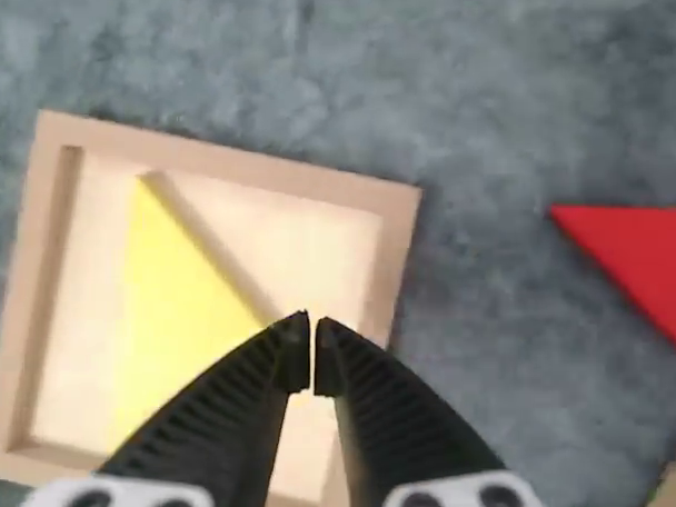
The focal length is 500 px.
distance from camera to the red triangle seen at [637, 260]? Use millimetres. Roughly 162 mm from the viewpoint.
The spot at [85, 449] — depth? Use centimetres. I'd say 17.8 cm.
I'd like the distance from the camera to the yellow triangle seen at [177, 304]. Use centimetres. 16.9 cm from the camera.
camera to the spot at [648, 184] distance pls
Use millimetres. 164 mm, roughly.
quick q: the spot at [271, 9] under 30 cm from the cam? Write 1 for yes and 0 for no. 1
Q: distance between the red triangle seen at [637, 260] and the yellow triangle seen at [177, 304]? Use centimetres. ~15.0 cm
